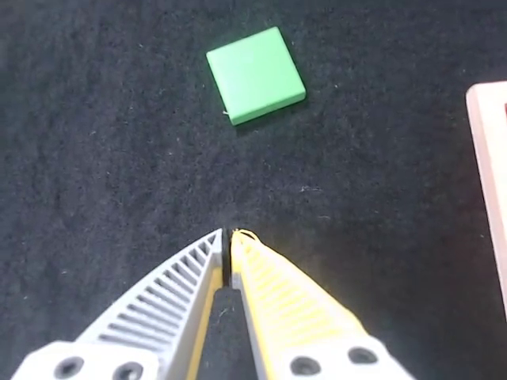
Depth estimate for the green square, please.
0.157 m
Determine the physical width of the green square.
0.035 m
